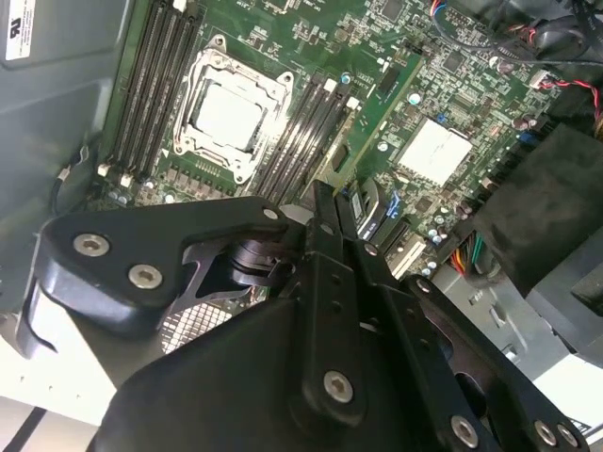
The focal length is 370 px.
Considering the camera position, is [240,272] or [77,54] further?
[77,54]

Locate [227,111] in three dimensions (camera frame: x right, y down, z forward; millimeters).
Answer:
(-56, -87, 290)

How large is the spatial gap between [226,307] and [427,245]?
0.650 feet

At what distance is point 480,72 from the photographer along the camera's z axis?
27.4cm

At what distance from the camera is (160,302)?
71 mm

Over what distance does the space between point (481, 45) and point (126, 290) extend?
0.29m

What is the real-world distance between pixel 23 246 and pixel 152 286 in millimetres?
260

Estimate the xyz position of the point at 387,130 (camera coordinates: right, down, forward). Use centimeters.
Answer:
(7.0, -7.5, 29.9)

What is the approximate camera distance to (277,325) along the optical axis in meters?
0.08

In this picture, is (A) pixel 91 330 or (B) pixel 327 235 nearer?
(A) pixel 91 330

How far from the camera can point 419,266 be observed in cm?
36.0

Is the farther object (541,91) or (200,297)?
(541,91)

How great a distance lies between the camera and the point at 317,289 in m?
0.09

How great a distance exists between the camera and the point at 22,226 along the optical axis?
25.6 centimetres

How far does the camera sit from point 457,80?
0.28 meters

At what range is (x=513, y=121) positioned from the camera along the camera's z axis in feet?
0.95

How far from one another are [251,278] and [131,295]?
46mm

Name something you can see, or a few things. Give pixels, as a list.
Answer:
- ram [382, 114]
